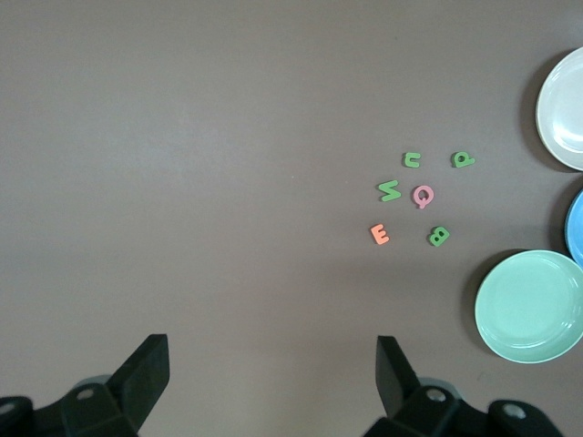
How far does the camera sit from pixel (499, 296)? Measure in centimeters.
60.9 centimeters.
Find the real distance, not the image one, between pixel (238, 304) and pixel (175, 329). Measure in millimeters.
121 millimeters.
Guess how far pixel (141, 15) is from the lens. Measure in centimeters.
55.7 centimeters.
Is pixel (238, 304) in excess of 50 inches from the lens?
No.
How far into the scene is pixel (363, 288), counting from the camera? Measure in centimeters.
61.3 centimeters.
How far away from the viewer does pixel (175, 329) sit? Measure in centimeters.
62.1 centimeters.
